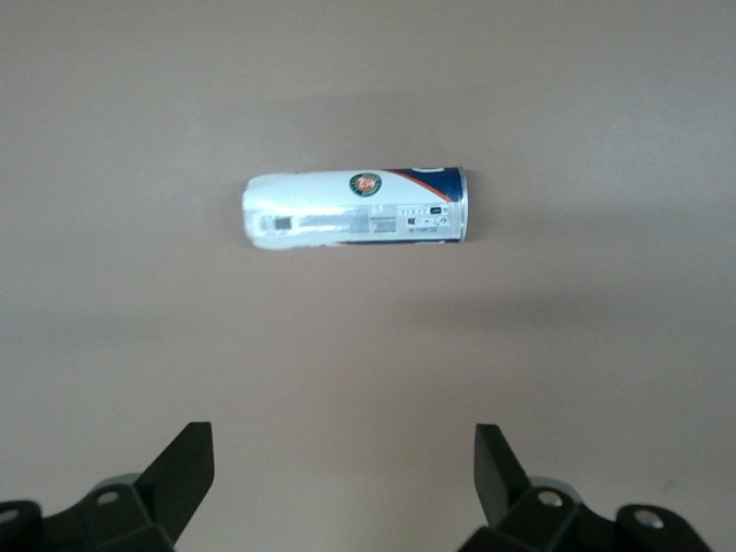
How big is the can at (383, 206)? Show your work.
Actual size ≈ 20.6 cm
Opposite edges: (244, 212), (467, 203)
Size in pixels = sqrt((467 - 244)^2 + (212 - 203)^2) = 223 px
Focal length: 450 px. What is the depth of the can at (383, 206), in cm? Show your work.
Distance = focal length * actual size / size in pixels = 450 * 20.6 / 223 = 41.6 cm
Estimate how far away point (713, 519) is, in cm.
54.2
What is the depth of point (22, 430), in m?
0.544
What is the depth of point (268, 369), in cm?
52.0
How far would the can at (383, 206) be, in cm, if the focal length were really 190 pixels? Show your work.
Distance = focal length * actual size / size in pixels = 190 * 20.6 / 223 = 17.6 cm
